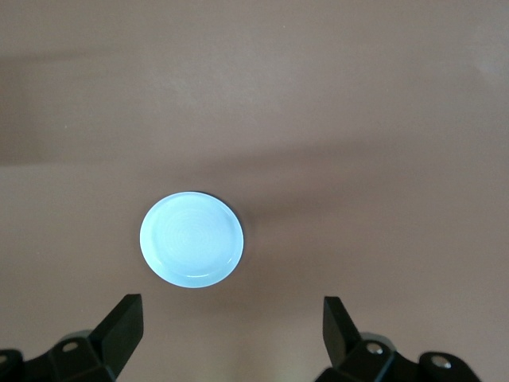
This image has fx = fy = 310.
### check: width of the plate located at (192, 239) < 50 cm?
yes

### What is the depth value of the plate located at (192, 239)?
56.7 cm

